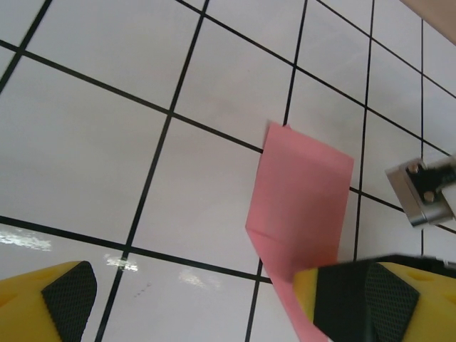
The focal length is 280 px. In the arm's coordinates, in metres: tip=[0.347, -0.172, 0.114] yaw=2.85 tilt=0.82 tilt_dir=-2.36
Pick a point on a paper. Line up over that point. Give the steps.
Paper: pixel (302, 199)
Where the gripper would land: (156, 258)
Gap right in the image: about 0.124 m
Gap up in the image: about 0.047 m
Image right, in the arm's axes = (cos(yaw), sin(yaw)) = (cos(2.85), sin(2.85)) = (-0.958, 0.287)
Image up, in the arm's axes = (-sin(yaw), cos(yaw)) = (-0.287, -0.958)
Move = gap right * image right + gap up * image up = 0.124 * (-0.958, 0.287) + 0.047 * (-0.287, -0.958) = (-0.132, -0.009) m
Goal = tip + move = (0.347, -0.172) + (-0.132, -0.009) = (0.215, -0.181) m
Distance to move = sqrt((-0.132)^2 + (-0.009)^2) = 0.132 m
Lined up to begin with (within 0.02 m)? 0.132 >= 0.02, so no
